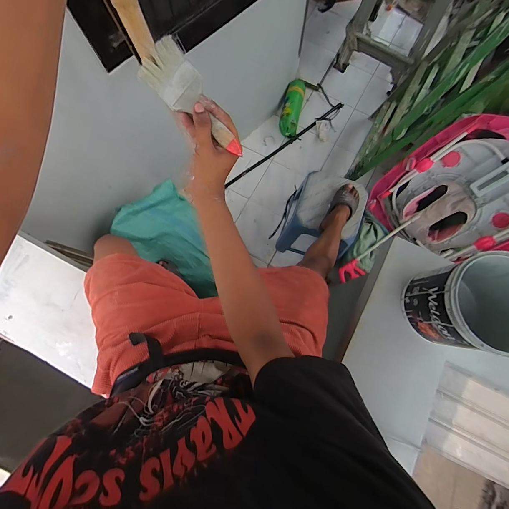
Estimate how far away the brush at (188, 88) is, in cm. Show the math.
Opposite edges: (155, 42), (239, 156)
Real span across the line of sight ≈ 19.5 cm
Span in the image = √((239 − 155)² + (156 − 42)²) = 142 px
Focal length ≈ 270 px
Depth = focal length × real span / span in the image = 270 × 19.5 / 142 = 37.1 cm
